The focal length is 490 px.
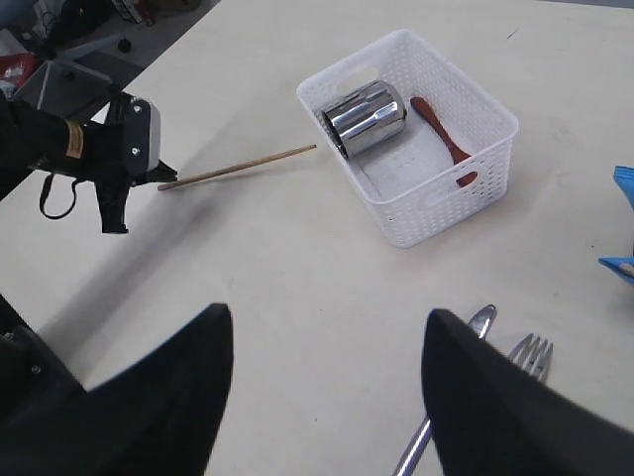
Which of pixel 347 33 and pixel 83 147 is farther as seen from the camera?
pixel 347 33

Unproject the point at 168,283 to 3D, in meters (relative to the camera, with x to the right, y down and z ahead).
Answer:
(-0.170, 0.074, 0.562)

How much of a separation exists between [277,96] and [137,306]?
0.347 meters

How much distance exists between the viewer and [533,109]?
1.772 feet

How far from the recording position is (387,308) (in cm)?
45.5

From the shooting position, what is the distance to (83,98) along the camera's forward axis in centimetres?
243.8

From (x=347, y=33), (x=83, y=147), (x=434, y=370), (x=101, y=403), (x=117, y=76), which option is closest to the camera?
(x=101, y=403)

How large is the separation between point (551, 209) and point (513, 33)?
11.02 inches

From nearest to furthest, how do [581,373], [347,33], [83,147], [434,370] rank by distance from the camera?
[434,370] → [581,373] → [83,147] → [347,33]

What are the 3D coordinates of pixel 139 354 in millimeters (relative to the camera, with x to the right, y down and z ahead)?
(-186, 143, 516)

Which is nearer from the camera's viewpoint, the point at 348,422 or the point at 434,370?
the point at 434,370

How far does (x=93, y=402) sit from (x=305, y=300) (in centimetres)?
42.1

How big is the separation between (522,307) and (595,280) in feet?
0.208

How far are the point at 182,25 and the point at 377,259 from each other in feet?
7.926

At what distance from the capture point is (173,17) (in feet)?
8.622

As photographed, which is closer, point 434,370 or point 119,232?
point 434,370

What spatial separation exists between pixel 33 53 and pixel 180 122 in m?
2.350

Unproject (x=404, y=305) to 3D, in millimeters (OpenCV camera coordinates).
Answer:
(81, 81, 451)

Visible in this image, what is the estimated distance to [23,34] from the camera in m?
2.537

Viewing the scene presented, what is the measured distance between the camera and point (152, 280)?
0.573m

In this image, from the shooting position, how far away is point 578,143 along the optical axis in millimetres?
497

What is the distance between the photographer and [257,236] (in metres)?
0.560

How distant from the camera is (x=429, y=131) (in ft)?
1.849
